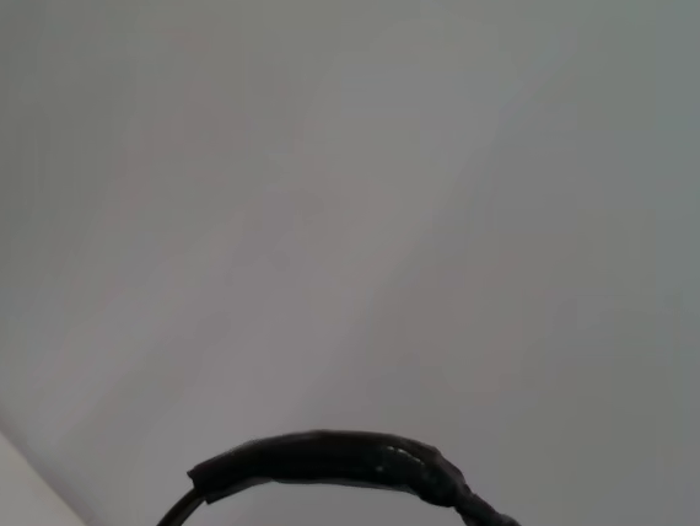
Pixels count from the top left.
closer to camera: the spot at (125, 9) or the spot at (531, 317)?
The spot at (531, 317) is closer to the camera.
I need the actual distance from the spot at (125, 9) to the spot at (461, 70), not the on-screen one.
approx 275 mm
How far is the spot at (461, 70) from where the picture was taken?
Looks like 463 mm.
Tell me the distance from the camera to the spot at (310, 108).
Depth: 503 mm.
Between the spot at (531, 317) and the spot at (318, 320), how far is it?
Around 135 mm, point to point.
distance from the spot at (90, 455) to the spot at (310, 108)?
292 mm or so.
